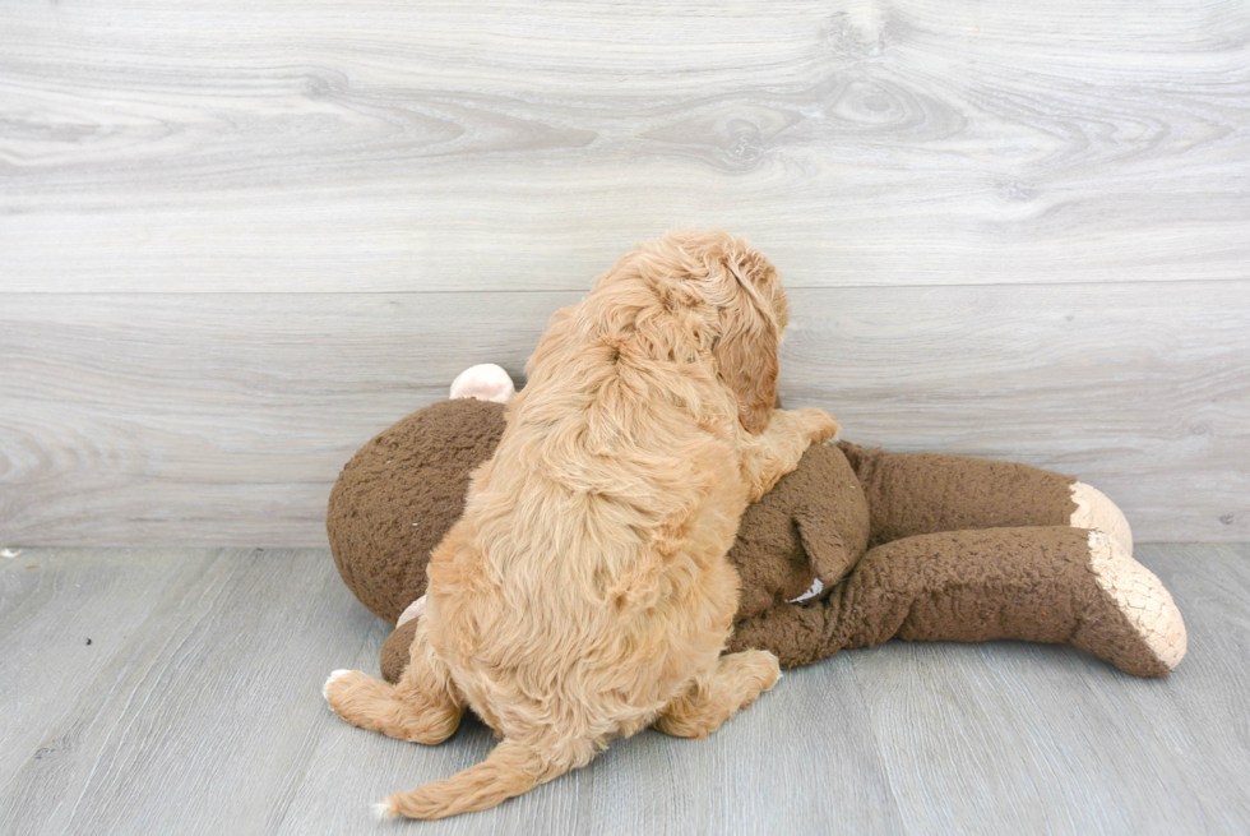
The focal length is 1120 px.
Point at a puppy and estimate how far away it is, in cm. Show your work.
Pixel: (606, 534)
Edge pixels: (453, 814), (749, 248)
Span in the image = √((749 − 453)² + (814 − 248)²) = 639 px
True span ≈ 43.1 cm
Depth = focal length × true span / span in the image = 1120 × 43.1 / 639 = 75.5 cm
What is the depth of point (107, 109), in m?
0.973
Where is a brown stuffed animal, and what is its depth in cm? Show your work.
Pixel: (805, 545)
Edge pixels: (333, 500), (1169, 596)
Span in the image = √((1169 − 333)² + (596 − 500)²) = 841 px
True span ≈ 67.5 cm
Depth = focal length × true span / span in the image = 1120 × 67.5 / 841 = 89.9 cm
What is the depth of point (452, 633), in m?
0.750
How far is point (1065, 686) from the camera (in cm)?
86.7
